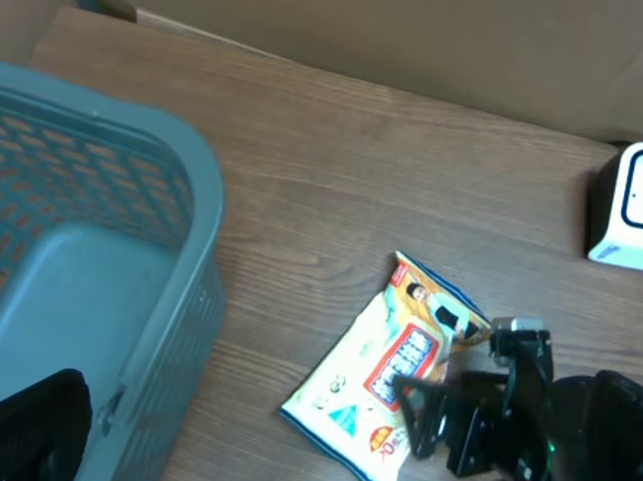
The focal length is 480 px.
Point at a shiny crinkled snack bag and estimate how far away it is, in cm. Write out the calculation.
Location: (419, 322)
Opposite edges: (332, 456), (457, 289)
Size in pixels = sqrt((457 - 332)**2 + (456 - 289)**2) = 209 px
Actual size ~ 21.9 cm
Depth = focal length * actual size / size in pixels = 480 * 21.9 / 209 = 50.3 cm
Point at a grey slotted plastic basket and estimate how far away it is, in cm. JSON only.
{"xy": [43, 187], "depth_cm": 45.2}
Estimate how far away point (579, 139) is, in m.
0.614
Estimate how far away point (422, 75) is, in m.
0.620
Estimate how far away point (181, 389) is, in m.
0.400
